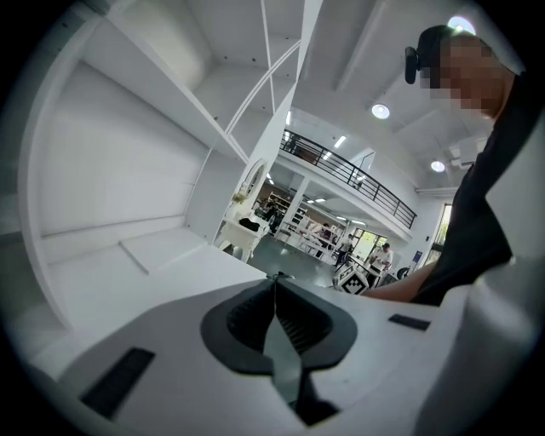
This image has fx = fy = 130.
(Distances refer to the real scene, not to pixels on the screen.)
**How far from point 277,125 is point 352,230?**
I'd say 503 cm.

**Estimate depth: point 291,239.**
435 cm, roughly.

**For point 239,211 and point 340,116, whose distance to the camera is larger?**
Point 340,116 lies farther out.

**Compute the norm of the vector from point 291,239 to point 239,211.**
Estimated: 322 cm.

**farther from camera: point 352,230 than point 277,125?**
yes

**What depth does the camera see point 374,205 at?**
Point 374,205 sits about 385 cm away.

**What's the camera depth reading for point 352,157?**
Roughly 447 cm.

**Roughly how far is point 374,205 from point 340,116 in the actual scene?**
Estimated: 351 cm.

